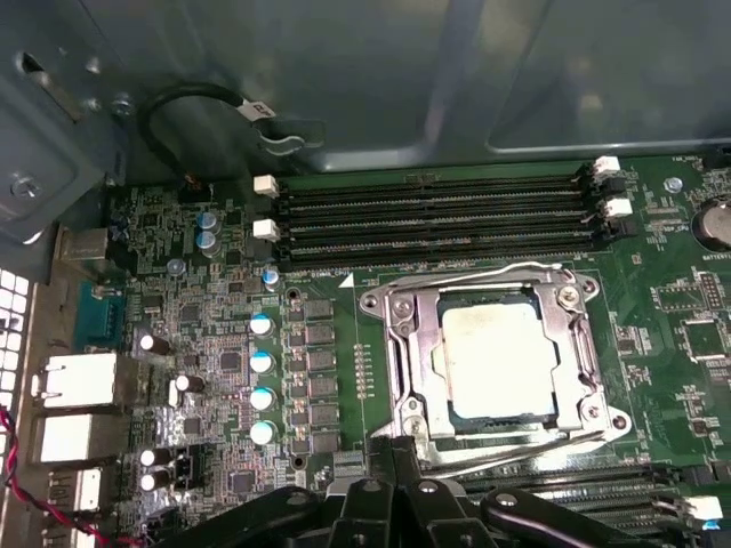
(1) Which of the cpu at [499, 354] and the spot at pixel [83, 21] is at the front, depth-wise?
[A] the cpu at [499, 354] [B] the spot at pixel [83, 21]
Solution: [B] the spot at pixel [83, 21]
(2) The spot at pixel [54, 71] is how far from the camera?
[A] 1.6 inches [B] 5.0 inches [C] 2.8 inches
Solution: [B] 5.0 inches
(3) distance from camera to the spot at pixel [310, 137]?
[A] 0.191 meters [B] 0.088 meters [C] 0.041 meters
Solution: [A] 0.191 meters
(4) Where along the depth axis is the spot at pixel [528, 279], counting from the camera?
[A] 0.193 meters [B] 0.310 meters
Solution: [A] 0.193 meters
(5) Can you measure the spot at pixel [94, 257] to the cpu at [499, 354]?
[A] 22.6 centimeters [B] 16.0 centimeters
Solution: [B] 16.0 centimeters
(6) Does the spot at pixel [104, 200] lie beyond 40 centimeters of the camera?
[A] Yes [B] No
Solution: [B] No
